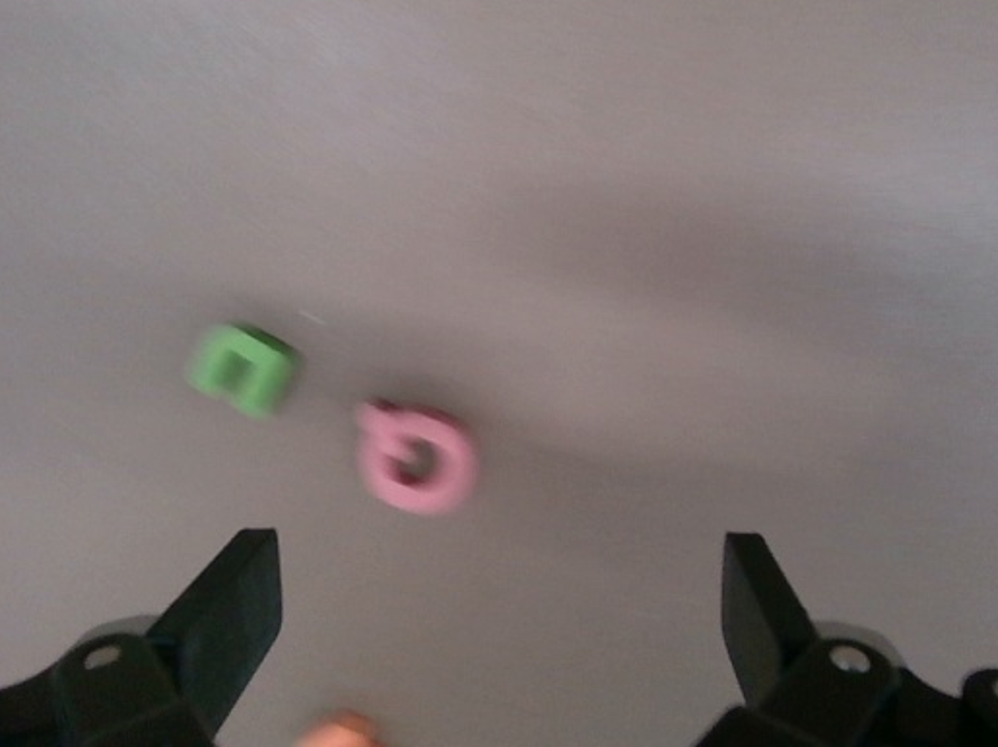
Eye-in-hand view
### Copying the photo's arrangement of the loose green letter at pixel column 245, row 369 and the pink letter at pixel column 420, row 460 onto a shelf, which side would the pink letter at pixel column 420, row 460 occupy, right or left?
right

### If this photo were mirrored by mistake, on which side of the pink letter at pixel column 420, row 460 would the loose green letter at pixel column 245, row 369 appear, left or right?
right

